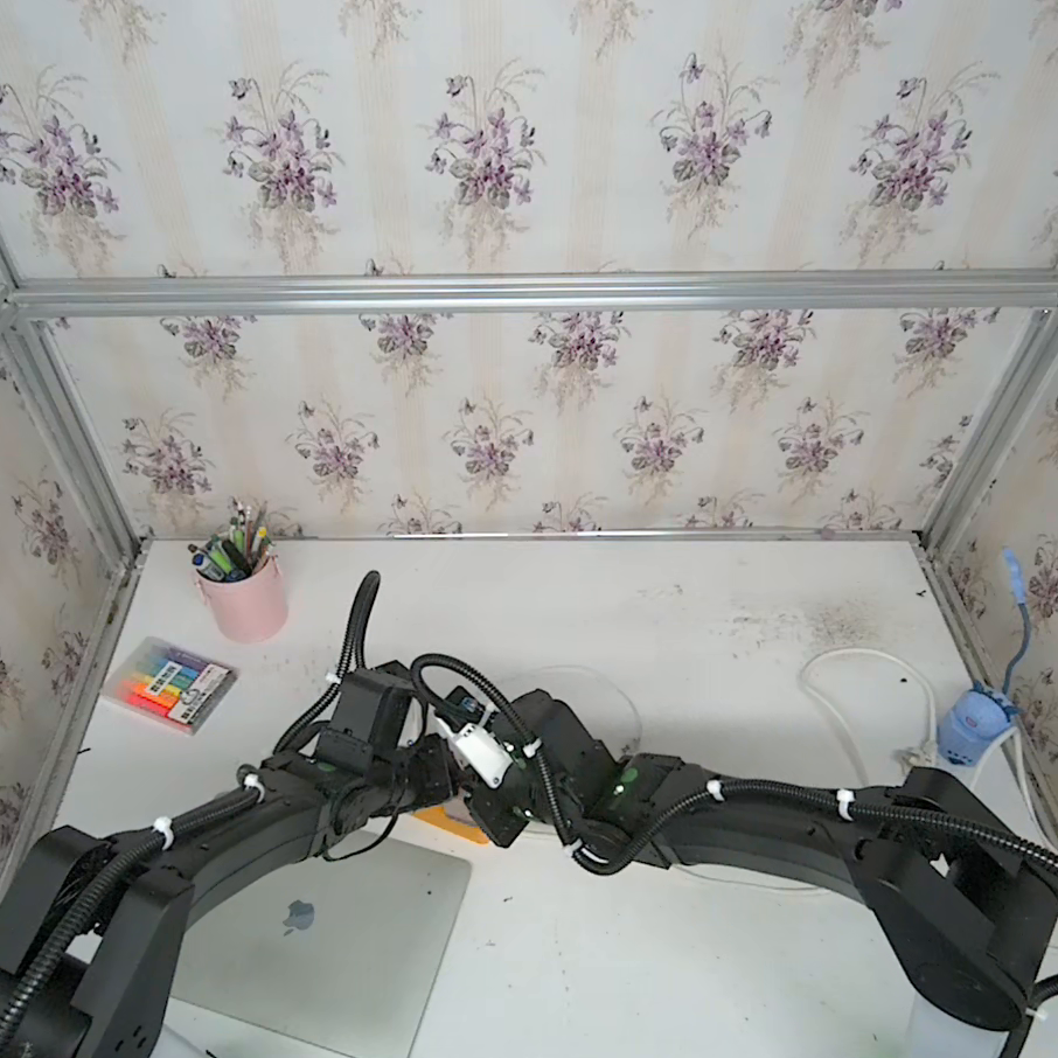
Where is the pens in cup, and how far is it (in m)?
(231, 558), 1.025 m
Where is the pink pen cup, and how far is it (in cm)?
(255, 610), 106.2 cm
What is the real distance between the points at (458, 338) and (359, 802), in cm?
60.8
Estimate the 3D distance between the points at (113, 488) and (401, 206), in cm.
55.6
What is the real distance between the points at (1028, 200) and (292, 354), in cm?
84.5
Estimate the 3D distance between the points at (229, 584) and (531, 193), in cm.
55.9
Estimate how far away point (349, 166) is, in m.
0.89
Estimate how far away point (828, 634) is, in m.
1.12
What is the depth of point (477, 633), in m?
1.11
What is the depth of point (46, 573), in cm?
107.6
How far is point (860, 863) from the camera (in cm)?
49.4
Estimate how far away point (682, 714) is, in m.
1.01
